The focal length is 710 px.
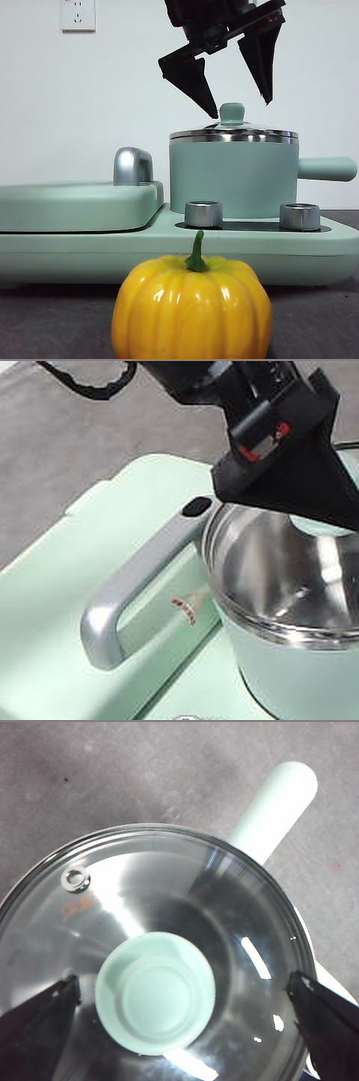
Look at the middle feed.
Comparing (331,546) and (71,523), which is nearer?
(331,546)

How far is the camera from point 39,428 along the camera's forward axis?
2.976 ft

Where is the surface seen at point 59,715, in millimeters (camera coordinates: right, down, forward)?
(-72, 105, 423)

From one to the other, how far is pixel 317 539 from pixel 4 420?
2.104 ft

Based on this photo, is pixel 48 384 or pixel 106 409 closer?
pixel 106 409

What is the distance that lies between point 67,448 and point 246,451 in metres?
0.536

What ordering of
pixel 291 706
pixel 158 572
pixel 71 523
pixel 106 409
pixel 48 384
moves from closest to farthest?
pixel 291 706 < pixel 158 572 < pixel 71 523 < pixel 106 409 < pixel 48 384

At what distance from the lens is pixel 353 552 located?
39.8 centimetres

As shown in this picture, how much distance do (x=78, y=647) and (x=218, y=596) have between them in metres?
0.123

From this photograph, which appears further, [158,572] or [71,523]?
[71,523]

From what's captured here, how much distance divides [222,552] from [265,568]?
1.15 inches

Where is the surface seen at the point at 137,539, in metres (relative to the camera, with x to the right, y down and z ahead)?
(-0.031, 0.000, 0.531)

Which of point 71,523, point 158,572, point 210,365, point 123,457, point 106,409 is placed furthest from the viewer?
point 106,409

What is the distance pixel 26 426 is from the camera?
921 millimetres

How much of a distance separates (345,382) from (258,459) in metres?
0.482

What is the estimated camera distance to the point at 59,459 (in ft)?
2.741

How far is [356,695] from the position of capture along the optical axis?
1.181 feet

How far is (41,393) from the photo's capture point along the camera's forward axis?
0.982 metres

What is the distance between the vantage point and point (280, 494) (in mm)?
367

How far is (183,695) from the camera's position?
449 millimetres

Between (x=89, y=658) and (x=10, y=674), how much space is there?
5.9cm

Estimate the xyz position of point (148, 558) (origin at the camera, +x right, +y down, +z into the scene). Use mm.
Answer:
(-19, 12, 449)

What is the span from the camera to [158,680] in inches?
17.66
